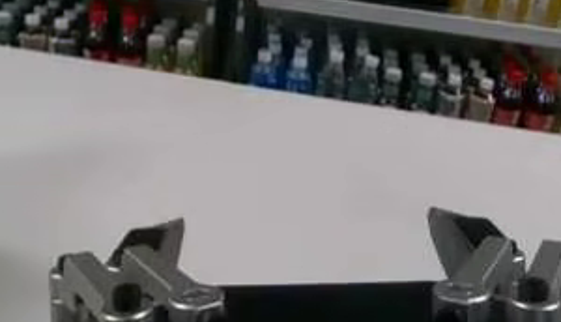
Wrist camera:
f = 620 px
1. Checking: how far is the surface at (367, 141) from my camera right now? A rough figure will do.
60 centimeters
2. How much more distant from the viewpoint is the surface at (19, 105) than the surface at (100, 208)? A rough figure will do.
12 centimeters
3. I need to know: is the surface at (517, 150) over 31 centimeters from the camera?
Yep
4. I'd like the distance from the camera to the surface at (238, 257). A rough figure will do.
43 centimeters
